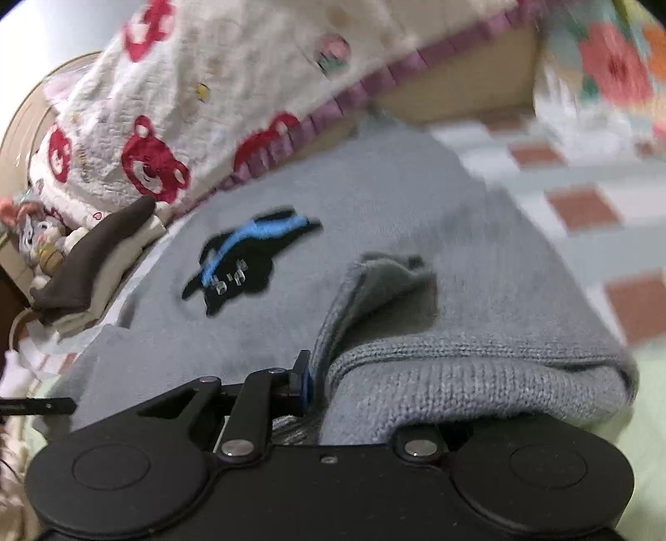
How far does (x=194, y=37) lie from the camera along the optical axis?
431mm

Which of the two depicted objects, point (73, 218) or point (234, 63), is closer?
point (234, 63)

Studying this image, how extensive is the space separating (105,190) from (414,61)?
90.3cm

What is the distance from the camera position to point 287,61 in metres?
0.459

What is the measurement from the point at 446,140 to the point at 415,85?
0.130m

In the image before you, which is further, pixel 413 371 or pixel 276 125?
pixel 276 125

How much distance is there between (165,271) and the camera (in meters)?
0.449

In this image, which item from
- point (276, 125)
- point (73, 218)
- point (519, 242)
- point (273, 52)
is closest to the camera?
point (519, 242)

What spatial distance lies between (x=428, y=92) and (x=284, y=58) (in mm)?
268

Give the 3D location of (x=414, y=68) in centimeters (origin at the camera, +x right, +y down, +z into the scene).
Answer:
(14.9, -38.0, 42.4)

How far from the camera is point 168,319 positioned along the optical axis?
33.4 cm

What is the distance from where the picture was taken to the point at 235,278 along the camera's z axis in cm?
32.1

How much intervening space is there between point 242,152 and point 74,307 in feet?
1.567

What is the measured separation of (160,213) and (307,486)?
2.641 feet

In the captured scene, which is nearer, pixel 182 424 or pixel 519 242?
pixel 182 424

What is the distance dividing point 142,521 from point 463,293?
179 mm

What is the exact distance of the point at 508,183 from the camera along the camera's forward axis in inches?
11.41

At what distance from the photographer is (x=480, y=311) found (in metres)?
0.156

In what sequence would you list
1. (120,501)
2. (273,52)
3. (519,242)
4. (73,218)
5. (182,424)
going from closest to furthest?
(120,501), (182,424), (519,242), (273,52), (73,218)

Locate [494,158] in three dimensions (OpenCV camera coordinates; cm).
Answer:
(21.8, -16.9, 34.0)

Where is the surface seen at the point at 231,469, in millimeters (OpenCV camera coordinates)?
(-19, 35, 51)

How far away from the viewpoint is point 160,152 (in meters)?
0.629

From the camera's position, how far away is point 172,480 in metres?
0.044
